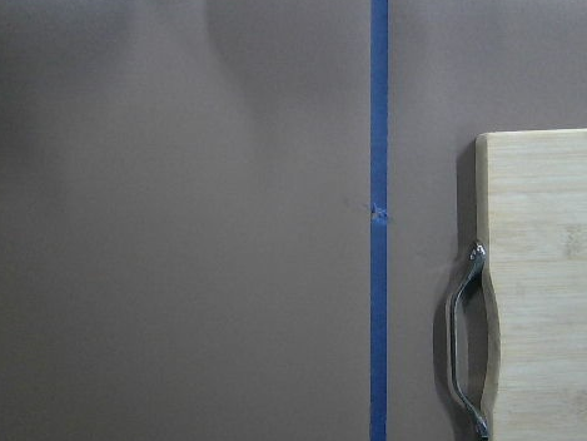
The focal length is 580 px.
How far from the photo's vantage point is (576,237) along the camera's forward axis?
1.076 feet

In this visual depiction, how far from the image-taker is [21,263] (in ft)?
1.105

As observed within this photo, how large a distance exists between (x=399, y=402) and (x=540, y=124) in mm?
182

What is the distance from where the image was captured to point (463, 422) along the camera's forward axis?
34.6 cm

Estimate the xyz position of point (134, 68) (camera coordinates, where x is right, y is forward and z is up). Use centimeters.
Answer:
(-9.2, 33.4, 8.8)

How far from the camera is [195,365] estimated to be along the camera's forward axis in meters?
0.342

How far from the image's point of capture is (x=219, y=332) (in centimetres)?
34.1

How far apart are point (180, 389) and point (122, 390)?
0.113 feet

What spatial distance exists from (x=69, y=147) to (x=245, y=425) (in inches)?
7.57

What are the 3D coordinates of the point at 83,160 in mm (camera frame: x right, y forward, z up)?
(-122, 336, 34)

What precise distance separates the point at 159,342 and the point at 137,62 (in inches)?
6.43

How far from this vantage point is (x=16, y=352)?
1.111ft

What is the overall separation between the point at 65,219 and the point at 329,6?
0.196m

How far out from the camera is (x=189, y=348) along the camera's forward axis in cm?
34.1

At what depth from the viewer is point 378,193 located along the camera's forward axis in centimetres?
34.0

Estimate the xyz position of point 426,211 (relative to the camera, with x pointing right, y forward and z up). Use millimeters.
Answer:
(77, 341, 5)

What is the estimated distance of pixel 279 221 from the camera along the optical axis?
33.9 centimetres
